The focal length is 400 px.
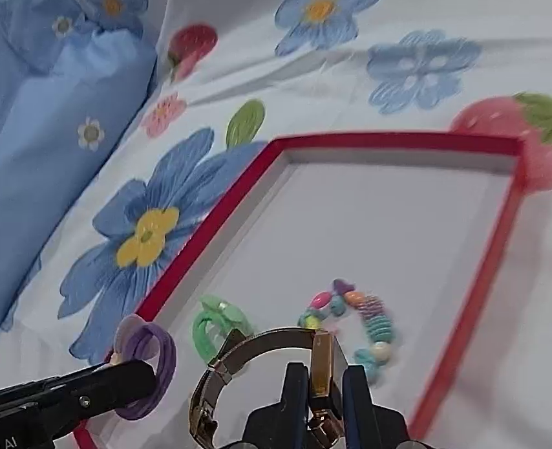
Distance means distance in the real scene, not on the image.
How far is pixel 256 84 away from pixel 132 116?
272mm

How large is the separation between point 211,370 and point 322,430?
59mm

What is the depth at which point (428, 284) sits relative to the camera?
7.81 inches

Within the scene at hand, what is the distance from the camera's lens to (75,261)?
45.1 centimetres

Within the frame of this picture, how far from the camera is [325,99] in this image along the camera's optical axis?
0.386 meters

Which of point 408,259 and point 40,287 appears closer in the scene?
point 408,259

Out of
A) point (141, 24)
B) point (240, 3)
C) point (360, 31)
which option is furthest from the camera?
point (141, 24)

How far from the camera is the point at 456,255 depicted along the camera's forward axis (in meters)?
0.201

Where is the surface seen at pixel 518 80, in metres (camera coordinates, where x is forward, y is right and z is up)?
(0.253, 0.182, 0.118)

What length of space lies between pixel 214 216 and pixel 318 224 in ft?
0.287

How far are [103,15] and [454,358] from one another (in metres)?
0.783

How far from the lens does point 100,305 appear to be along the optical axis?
364 mm

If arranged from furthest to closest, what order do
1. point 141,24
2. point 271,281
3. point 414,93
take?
point 141,24, point 414,93, point 271,281

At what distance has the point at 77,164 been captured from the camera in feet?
1.823

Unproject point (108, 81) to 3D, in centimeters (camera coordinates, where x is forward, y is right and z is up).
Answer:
(58.1, -27.4, 23.6)

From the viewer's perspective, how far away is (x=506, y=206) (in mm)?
176

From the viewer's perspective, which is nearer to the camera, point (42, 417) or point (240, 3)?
point (42, 417)

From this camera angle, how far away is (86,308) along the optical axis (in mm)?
377

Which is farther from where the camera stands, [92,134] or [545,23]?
[92,134]

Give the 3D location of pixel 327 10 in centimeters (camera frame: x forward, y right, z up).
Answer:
(41.5, 5.3, 25.2)

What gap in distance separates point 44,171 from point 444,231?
0.558 meters

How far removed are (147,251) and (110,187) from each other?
0.624 feet

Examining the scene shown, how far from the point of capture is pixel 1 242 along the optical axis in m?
0.491
